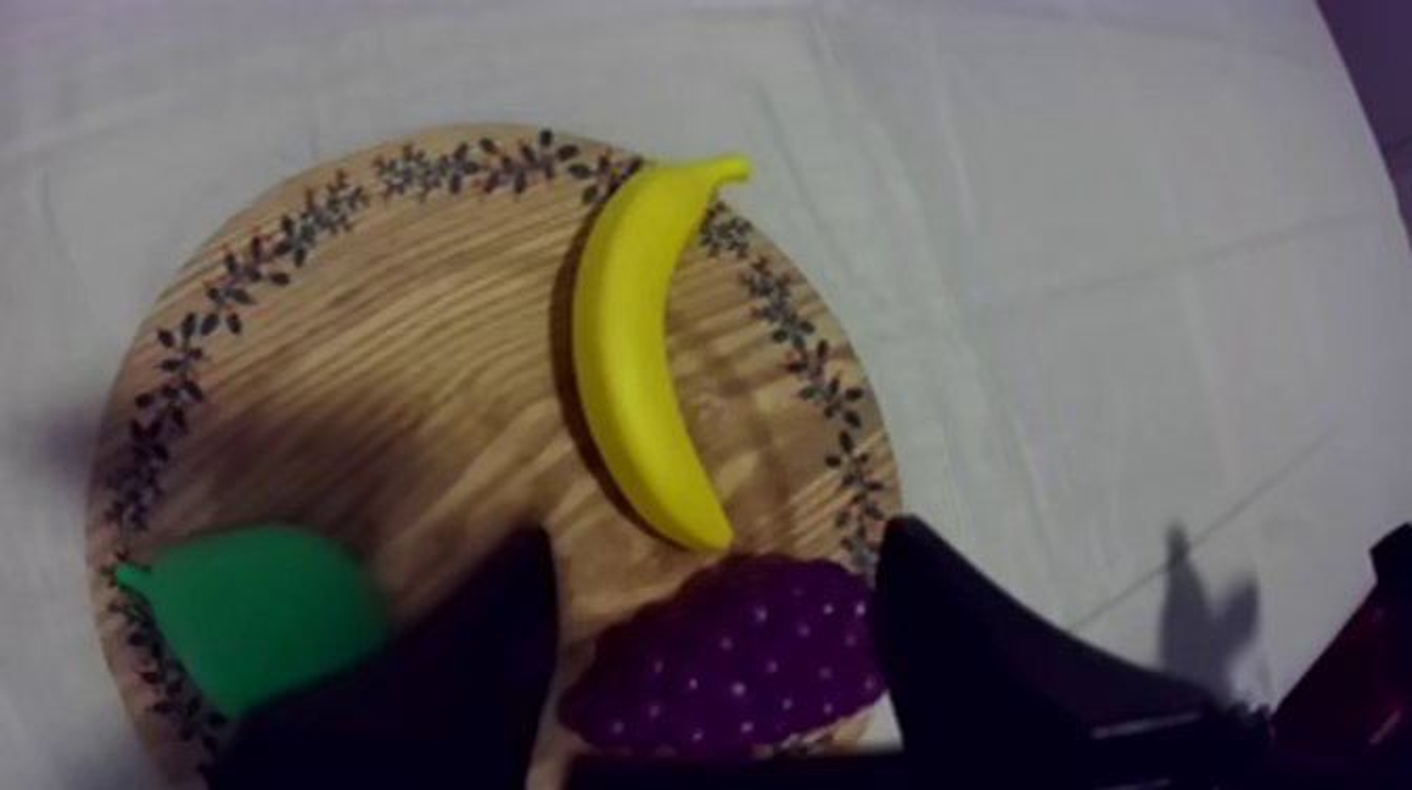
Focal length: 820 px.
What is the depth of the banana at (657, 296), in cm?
31.6
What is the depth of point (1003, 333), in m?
0.400
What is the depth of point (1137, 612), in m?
0.406
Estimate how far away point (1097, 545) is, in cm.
40.2
